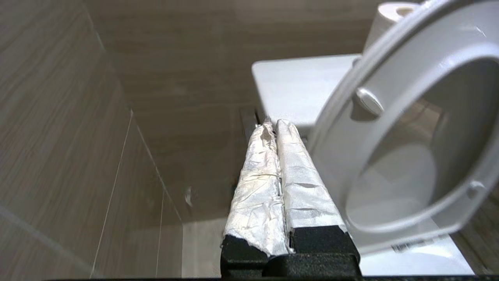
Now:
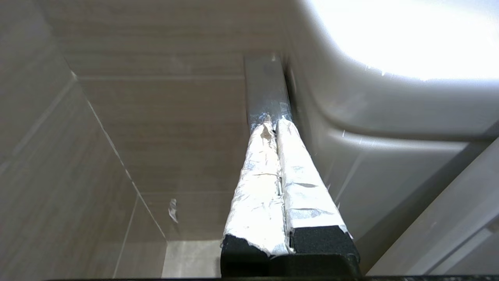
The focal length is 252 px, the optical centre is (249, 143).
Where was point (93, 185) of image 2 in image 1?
[144, 179]
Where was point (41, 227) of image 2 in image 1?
[131, 200]
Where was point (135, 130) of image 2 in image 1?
[164, 142]
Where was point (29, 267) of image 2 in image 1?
[130, 220]
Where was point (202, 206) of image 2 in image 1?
[209, 191]
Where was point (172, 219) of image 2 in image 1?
[187, 204]
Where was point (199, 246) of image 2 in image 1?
[207, 225]
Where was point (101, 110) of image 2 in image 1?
[144, 131]
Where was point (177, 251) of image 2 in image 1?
[191, 230]
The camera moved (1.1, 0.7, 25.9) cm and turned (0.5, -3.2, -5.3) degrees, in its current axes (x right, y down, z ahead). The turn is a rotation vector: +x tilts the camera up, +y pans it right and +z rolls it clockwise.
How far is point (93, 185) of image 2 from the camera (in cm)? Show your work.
In image 1: (144, 179)
Lens distortion: small
Corrected for the turn = (144, 179) rotated by (-0.5, 3.2, 5.3) degrees = (157, 171)
Parallax in x = 157 - 93 = 64 px
Pixels from centre = 157 - 249 = -92 px
Depth = (focal length × move right - pixels from centre × move ahead) / parallax = (252 × 1.1 - (-92) × 25.9) / 64 = (277.2 - (-2382.8)) / 64 = 2660 / 64 = 41.6 cm
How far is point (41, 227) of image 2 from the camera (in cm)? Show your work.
In image 1: (131, 200)
Lens distortion: small
Corrected for the turn = (131, 200) rotated by (-0.5, 3.2, 5.3) degrees = (143, 191)
Parallax in x = 143 - 41 = 102 px
Pixels from centre = 143 - 249 = -106 px
Depth = (focal length × move right - pixels from centre × move ahead) / parallax = (252 × 1.1 - (-106) × 25.9) / 102 = (277.2 - (-2745.4)) / 102 = 3022.6 / 102 = 29.6 cm
